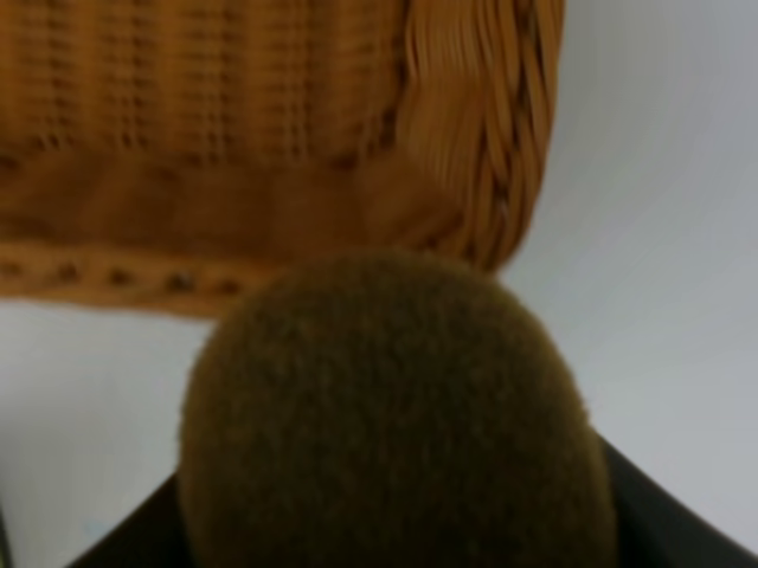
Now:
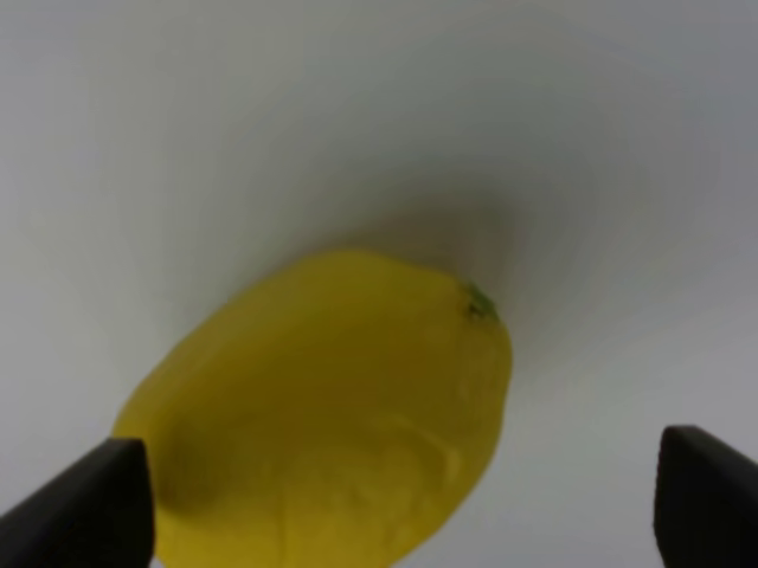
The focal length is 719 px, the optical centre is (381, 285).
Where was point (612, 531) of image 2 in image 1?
out of view
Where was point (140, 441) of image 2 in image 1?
on the gripper
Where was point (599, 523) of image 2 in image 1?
out of view
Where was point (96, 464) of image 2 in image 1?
on the gripper
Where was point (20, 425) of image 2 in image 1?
out of view
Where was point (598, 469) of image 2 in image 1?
out of view
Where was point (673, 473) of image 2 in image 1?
on the gripper
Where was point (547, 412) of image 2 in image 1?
out of view
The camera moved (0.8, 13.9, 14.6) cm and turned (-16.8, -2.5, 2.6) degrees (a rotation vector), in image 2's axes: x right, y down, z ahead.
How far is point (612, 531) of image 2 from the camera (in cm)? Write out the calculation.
In image 1: out of view, so can't triangulate
Depth: about 20.4 cm
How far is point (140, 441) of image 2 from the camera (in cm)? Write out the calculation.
In image 1: it moves with the camera, so can't triangulate
Depth: about 11.7 cm
